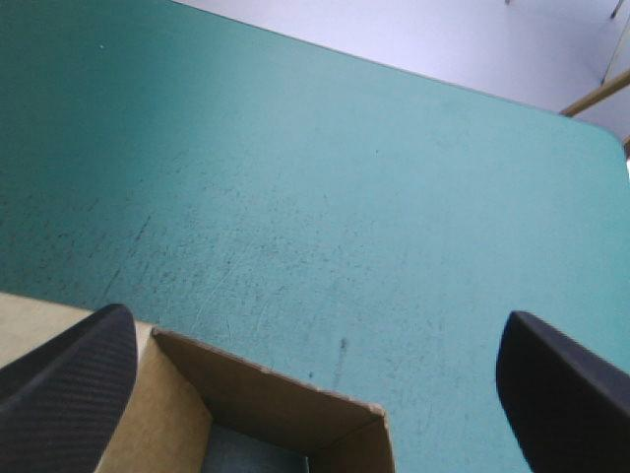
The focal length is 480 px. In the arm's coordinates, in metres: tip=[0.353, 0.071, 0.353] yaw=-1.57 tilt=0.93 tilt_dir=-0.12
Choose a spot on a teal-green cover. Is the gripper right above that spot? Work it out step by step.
Teal-green cover: at (296, 177)
Where the gripper would land: (249, 456)
Offset right in the picture ≈ 0.026 m
Offset up in the picture ≈ 0.248 m
Picture right, in the arm's axes = (cos(yaw), sin(yaw)) = (cos(-1.57), sin(-1.57)) = (0.001, -1.000)
Picture up, in the arm's axes = (-sin(yaw), cos(yaw)) = (1.000, 0.001)
Move = offset right · picture right + offset up · picture up = 0.026 · (0.001, -1.000) + 0.248 · (1.000, 0.001) = (0.248, -0.026) m
New position = tip + move = (0.353, 0.071) + (0.248, -0.026) = (0.601, 0.045) m
Length of the move = √(0.248² + (-0.026)²) = 0.249 m
Lined up (within 0.02 m)? 0.249 ≥ 0.02, so no
